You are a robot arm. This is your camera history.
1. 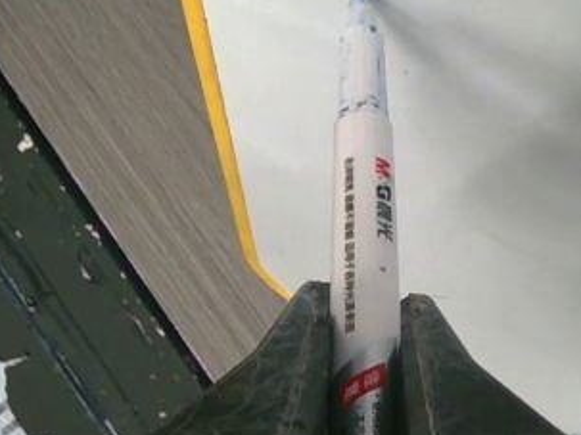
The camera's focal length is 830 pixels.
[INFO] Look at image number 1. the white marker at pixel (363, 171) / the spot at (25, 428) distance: 368 millimetres
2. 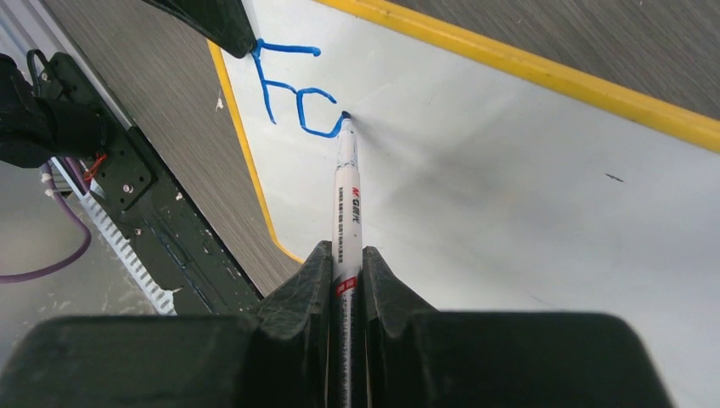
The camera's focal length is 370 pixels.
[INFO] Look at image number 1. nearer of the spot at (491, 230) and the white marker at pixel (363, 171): the white marker at pixel (363, 171)
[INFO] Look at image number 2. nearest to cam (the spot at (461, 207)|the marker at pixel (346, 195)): the marker at pixel (346, 195)
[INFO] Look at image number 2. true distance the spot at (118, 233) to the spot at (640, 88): 564 millimetres
